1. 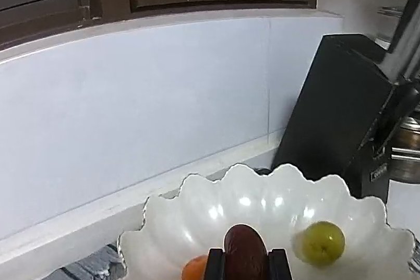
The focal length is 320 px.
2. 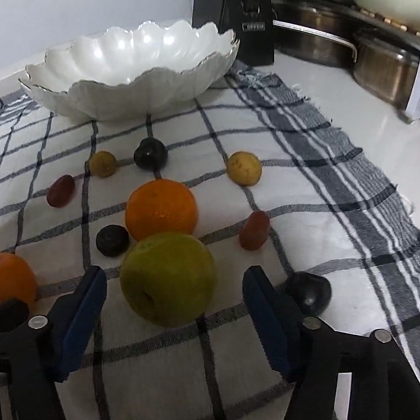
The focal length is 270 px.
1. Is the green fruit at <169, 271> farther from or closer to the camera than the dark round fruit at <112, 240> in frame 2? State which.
closer
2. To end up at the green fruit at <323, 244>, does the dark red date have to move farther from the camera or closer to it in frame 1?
farther
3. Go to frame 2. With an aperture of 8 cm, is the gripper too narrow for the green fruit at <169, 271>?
no
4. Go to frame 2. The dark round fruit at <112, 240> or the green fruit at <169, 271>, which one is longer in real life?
the green fruit
